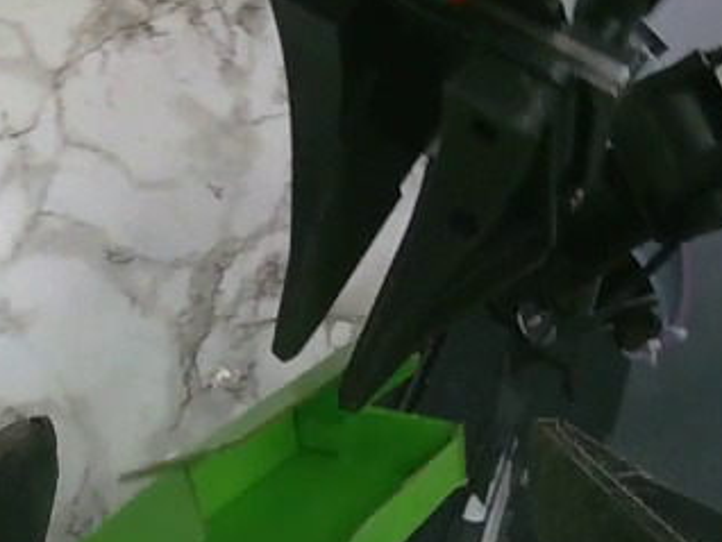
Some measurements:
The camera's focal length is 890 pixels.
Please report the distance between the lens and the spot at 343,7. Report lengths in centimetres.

20 centimetres

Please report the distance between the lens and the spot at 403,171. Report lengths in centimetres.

28 centimetres

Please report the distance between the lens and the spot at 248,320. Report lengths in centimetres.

41 centimetres

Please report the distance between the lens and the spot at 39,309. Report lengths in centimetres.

35 centimetres

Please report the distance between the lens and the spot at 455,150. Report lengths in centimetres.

20 centimetres

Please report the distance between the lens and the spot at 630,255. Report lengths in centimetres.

59 centimetres

